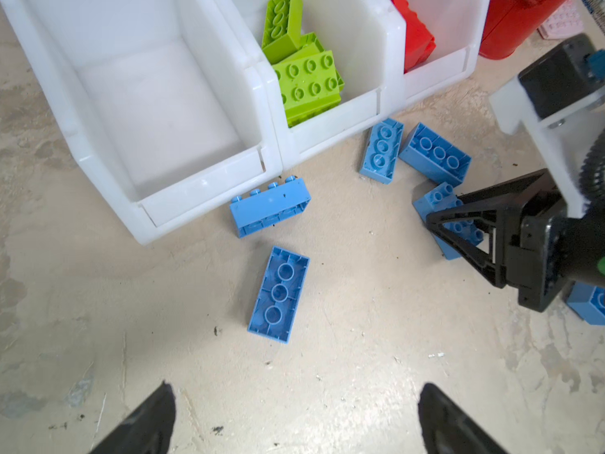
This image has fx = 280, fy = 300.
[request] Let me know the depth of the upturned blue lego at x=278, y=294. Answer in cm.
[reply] The distance between the camera and the upturned blue lego at x=278, y=294 comes out to 21.7 cm.
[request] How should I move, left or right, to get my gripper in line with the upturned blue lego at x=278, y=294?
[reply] To reach the upturned blue lego at x=278, y=294, the hand has to go left.
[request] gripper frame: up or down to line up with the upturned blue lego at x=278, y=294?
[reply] To aim directly at the upturned blue lego at x=278, y=294, the end effector must shift, in its own frame, down.
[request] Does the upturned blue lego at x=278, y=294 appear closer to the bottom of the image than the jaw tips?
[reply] No.
